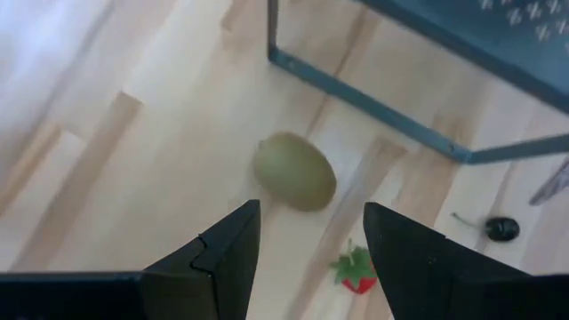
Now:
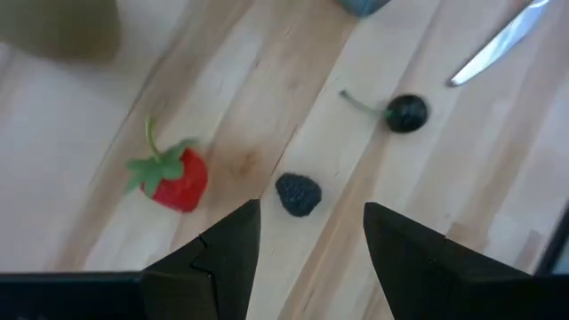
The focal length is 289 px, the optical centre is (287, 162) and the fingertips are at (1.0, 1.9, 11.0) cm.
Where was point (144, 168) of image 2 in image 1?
[345, 269]
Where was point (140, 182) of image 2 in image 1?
[342, 278]
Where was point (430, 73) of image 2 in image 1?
[515, 197]
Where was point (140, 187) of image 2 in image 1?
[343, 281]
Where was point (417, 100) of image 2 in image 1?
[509, 220]
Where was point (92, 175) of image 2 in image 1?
[306, 269]
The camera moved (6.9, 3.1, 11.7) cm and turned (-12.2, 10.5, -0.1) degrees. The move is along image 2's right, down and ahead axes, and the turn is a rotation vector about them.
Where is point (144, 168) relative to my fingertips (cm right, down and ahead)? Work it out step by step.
In image 1: (345, 269)
Lens distortion: small
With the camera's turn undone = (345, 269) rotated by (12.2, -10.5, 0.1) degrees = (289, 202)
Parallax in x = 289 - 144 = 145 px
Pixels from centre = 289 - 287 = 2 px
Depth = (focal length × move right - pixels from centre × move ahead) / parallax = (289 × 6.9 - 2 × 11.7) / 145 = (1994.1 - 23.4) / 145 = 1970.7 / 145 = 13.6 cm
Right of the camera = (x - centre x) × depth / focal length = (144 - 287) × 13.6 / 289 = -6.7 cm
Down from the camera = (y - centre y) × depth / focal length = (168 - 162) × 13.6 / 289 = 0.3 cm
From the fingertips = (right, down, depth) - fingertips = (-6.7, 0.3, 13.6) - (1.0, 1.9, 11.0) = (-7.7, -1.6, 2.6) cm
Between the fingers? no
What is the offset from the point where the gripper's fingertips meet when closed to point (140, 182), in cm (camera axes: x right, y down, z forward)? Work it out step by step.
In image 1: (342, 278)
Lens distortion: small
With the camera's turn undone = (342, 278) rotated by (12.2, -10.5, 0.1) degrees = (286, 210)
Parallax in x = 286 - 140 = 146 px
Pixels from centre = 286 - 287 = -1 px
Depth = (focal length × move right - pixels from centre × move ahead) / parallax = (289 × 6.9 - (-1) × 11.7) / 146 = (1994.1 - (-11.7)) / 146 = 2005.8 / 146 = 13.7 cm
Right of the camera = (x - centre x) × depth / focal length = (140 - 287) × 13.7 / 289 = -7.0 cm
Down from the camera = (y - centre y) × depth / focal length = (182 - 162) × 13.7 / 289 = 0.9 cm
From the fingertips = (right, down, depth) - fingertips = (-7.0, 0.9, 13.7) - (1.0, 1.9, 11.0) = (-8.0, -1.0, 2.7) cm
Between the fingers? no
